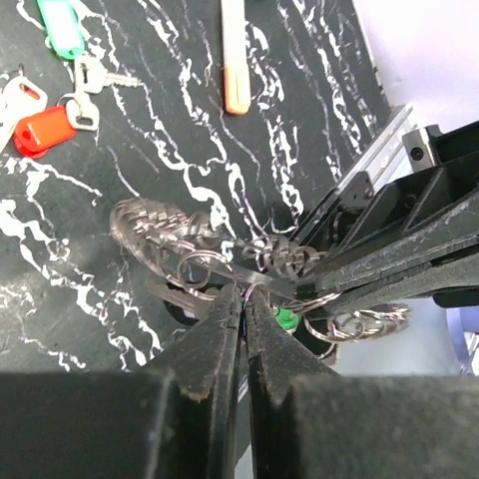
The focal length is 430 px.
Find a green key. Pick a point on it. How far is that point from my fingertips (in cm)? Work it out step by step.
Where the fingertips would meet: pixel (241, 295), depth ≈ 14.9 cm
Green key: pixel (58, 32), depth ≈ 29.1 cm
Ahead = object depth − fingertip depth = 29.1 − 14.9 = 14.2 cm
Right of the fingertips ≈ -12.7 cm
Down from the fingertips ≈ -16.1 cm
Total distance = √(ahead² + right² + down²) = √(14.2² + (-12.7)² + (-16.1)²) = 24.9 cm
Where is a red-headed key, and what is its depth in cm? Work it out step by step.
Location: (43, 130)
Opposite edges: (34, 115), (50, 147)
Size in pixels = √((50 − 34)² + (147 − 115)²) = 36 px
Actual size ≈ 2.2 cm
Distance = focal length × actual size ÷ size in pixels = 430 × 2.2 ÷ 36 = 26.3 cm
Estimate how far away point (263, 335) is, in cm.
9.8
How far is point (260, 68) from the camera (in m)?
0.445
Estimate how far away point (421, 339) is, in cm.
74.3
